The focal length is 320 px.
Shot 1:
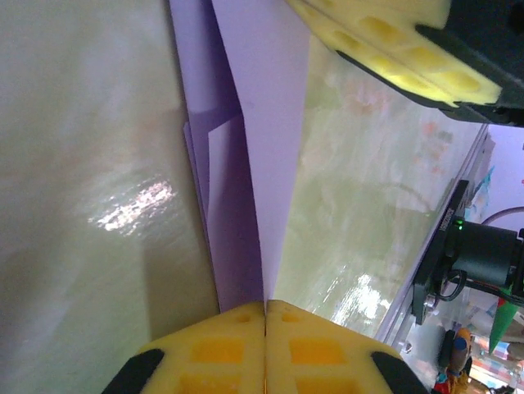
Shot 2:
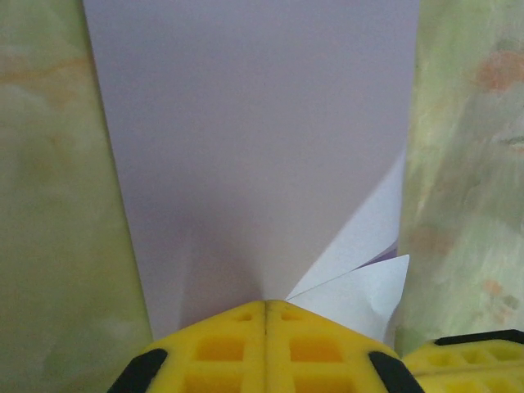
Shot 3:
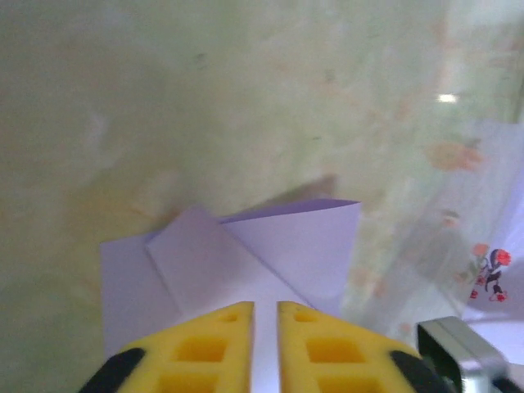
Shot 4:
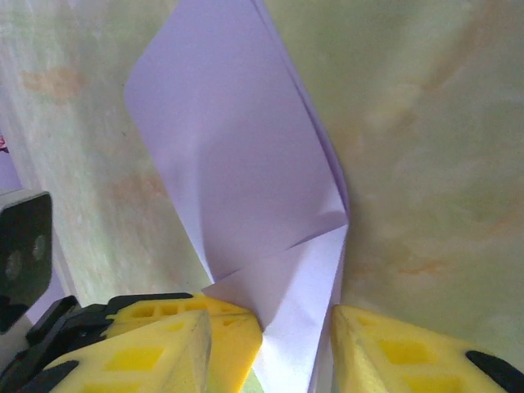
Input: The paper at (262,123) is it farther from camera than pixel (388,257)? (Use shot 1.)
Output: No.
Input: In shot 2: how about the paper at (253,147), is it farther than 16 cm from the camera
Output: No.
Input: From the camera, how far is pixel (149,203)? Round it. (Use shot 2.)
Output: I'd estimate 7 cm.
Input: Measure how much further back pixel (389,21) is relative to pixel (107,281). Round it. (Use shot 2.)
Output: About 5 cm.
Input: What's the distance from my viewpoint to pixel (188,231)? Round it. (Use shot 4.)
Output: Approximately 17 cm.
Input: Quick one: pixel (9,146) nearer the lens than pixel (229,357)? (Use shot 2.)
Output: Yes.
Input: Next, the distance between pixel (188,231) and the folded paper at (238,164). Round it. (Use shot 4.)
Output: They're about 6 cm apart.
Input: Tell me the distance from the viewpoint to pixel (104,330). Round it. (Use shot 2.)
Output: The camera is 7 cm from pixel (104,330).
